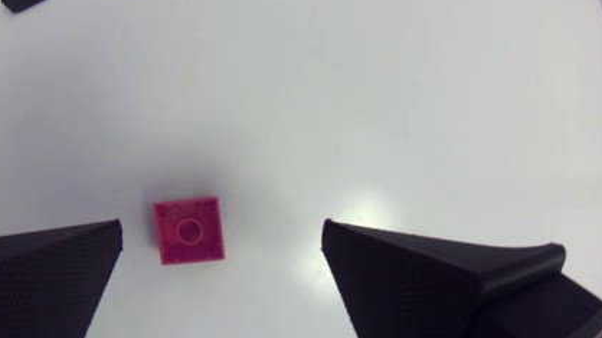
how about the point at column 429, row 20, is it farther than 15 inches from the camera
no
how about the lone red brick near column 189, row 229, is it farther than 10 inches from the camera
no
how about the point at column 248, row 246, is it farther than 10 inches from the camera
no
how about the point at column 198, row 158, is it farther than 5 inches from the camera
yes
